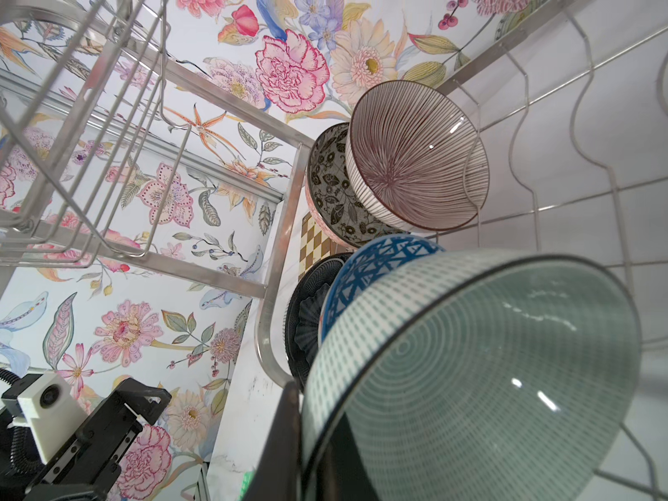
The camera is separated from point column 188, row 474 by 73.9 centimeters.
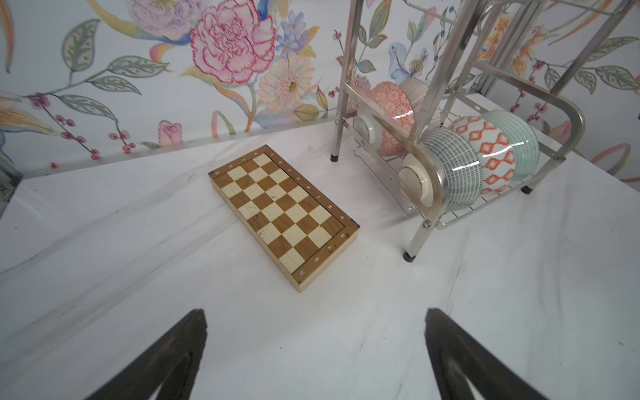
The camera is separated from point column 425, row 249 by 35.9 centimeters.
